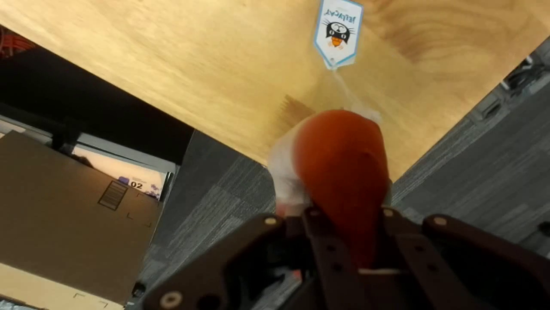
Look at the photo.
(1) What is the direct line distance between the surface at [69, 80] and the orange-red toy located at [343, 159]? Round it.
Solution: Approximately 34 in.
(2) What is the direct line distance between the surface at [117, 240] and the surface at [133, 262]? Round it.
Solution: Approximately 2 in.
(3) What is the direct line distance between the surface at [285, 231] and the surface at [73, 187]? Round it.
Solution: Approximately 25 in.
